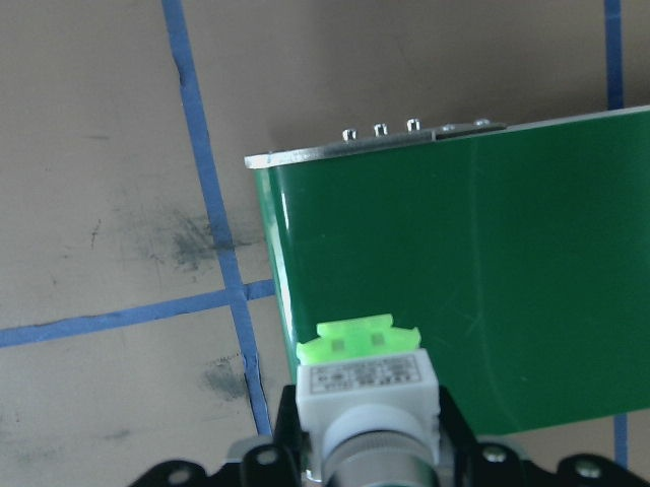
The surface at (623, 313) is 0.072 meters above the table.
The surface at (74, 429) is 0.000 meters above the table.
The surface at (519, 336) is 0.072 meters above the table.
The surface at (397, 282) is 0.072 meters above the table.
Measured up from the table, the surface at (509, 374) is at 0.072 meters.
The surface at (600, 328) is 0.072 meters above the table.
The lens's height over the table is 0.274 meters.
